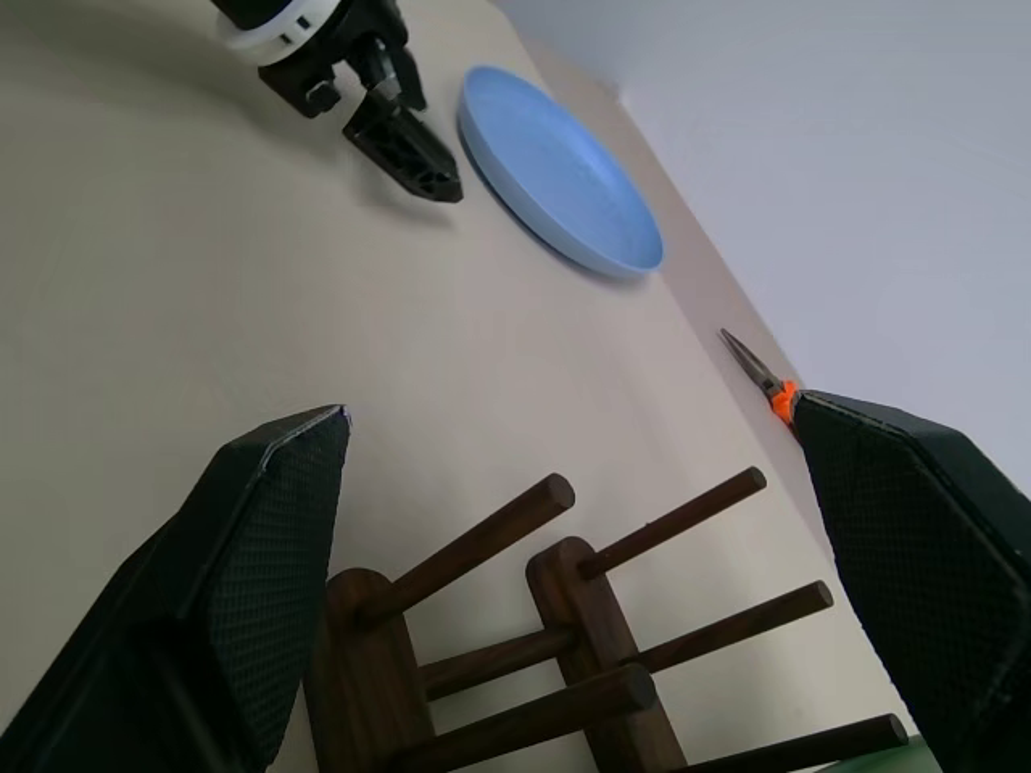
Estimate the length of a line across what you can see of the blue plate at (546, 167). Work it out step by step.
Real span ≈ 18.9 cm
Opposite edges: (464, 85), (650, 271)
Apparent span = sqrt((650 - 464)^2 + (271 - 85)^2) = 263 px
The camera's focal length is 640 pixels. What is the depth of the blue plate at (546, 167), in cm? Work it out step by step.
Distance from the camera = focal length * real span / apparent span = 640 * 18.9 / 263 = 46.0 cm
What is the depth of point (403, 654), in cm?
17.3
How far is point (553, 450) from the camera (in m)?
0.296
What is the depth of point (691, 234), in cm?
65.6
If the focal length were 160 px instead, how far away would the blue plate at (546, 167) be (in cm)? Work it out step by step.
Distance from the camera = focal length * real span / apparent span = 160 * 18.9 / 263 = 11.5 cm
